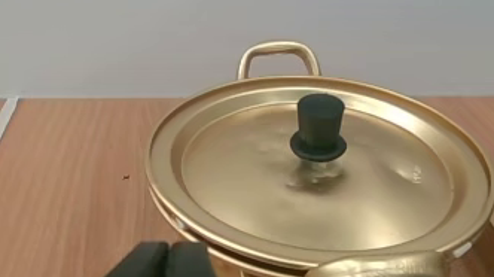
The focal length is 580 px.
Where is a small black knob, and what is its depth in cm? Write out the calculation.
Position in the image: (317, 143)
Edge pixels: (318, 94), (318, 161)
Apparent size = 161 − 94 = 67 px
Physical size ≈ 3.2 cm
Distance = focal length × physical size ÷ apparent size = 580 × 3.2 ÷ 67 = 27.7 cm
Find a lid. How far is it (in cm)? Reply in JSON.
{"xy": [293, 170], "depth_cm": 27.1}
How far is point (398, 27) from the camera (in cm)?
47.3
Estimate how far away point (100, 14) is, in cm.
45.4
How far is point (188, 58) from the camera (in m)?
0.478
